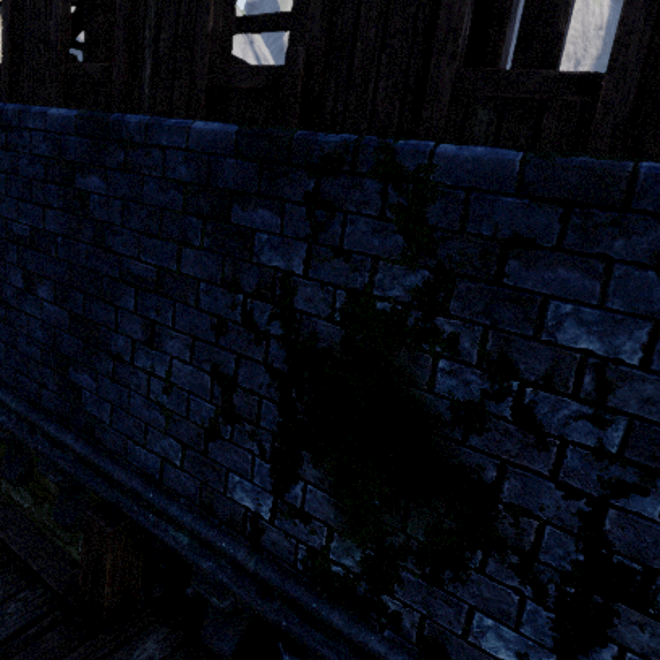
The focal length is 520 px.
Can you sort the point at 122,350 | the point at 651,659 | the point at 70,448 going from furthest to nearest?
the point at 70,448 > the point at 122,350 > the point at 651,659

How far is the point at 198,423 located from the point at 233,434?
0.30 metres

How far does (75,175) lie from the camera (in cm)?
353

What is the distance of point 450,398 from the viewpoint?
2427 millimetres

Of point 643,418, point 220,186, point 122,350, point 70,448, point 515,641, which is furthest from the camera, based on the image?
point 70,448

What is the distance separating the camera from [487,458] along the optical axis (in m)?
2.40

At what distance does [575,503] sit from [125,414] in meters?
2.86

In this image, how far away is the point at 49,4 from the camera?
4.80 metres

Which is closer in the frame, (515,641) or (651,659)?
(651,659)

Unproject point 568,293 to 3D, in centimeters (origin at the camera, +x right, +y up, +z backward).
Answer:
(92, 15, -209)

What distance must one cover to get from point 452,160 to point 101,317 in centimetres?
270

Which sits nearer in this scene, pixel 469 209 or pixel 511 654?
pixel 469 209

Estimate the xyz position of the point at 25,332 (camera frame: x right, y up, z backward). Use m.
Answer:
(-2.59, -0.01, -4.22)

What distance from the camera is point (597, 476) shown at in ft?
7.17

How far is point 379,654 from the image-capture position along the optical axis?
2834 mm

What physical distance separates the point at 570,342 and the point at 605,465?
49 centimetres

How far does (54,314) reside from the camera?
3955mm

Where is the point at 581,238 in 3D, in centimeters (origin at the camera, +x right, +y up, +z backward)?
(95, 36, -203)

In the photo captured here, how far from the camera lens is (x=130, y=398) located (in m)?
3.64

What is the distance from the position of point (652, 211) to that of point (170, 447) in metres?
2.99

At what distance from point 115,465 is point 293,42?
192 inches

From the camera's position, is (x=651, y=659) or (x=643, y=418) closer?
(x=643, y=418)

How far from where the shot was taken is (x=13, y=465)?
5.40 meters
